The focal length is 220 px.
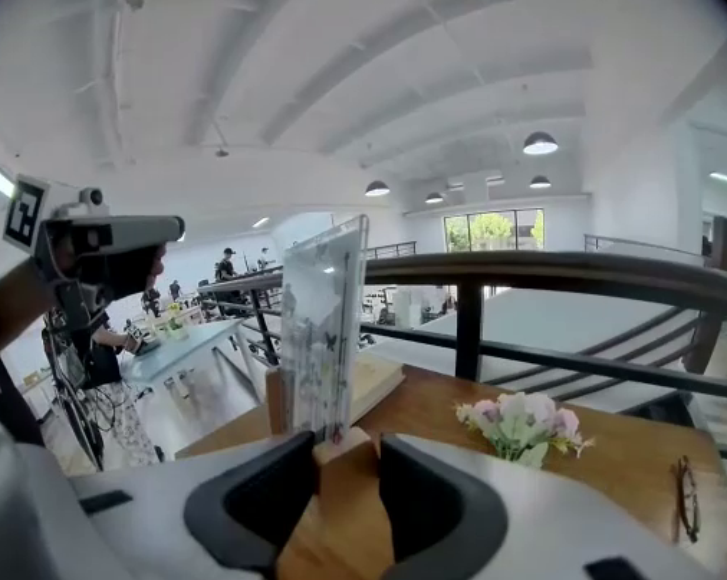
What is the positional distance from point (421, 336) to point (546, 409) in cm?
39.1

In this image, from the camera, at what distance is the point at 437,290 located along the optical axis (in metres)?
8.428

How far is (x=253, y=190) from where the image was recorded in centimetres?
417.7

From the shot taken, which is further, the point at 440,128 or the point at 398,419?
the point at 440,128

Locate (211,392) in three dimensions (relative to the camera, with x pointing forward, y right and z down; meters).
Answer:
(1.810, -1.591, 1.032)

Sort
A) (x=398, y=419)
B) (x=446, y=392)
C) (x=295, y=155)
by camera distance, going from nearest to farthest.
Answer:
(x=398, y=419), (x=446, y=392), (x=295, y=155)

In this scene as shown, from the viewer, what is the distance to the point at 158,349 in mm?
1034

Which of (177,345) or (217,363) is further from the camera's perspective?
(217,363)

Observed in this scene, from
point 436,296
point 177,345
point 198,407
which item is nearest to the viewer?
point 177,345

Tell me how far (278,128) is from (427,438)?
16.691 ft

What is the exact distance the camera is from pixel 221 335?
120.2 centimetres

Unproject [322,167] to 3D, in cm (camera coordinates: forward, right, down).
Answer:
(499.4, -95.1, -300.0)

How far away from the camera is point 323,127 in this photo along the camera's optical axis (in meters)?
4.003

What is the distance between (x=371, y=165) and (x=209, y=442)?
249.12 inches

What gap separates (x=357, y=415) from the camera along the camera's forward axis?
0.395m

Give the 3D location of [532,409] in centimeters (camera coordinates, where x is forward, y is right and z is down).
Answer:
(24.9, 25.6, 16.8)

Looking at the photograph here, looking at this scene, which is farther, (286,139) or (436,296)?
(436,296)

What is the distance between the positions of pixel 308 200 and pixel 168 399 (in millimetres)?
4992

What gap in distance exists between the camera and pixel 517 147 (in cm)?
435.3

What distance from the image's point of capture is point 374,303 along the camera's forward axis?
9347 mm

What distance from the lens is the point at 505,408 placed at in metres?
0.285

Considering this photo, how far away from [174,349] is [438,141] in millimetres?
5905

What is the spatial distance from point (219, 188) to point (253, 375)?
161.10 inches
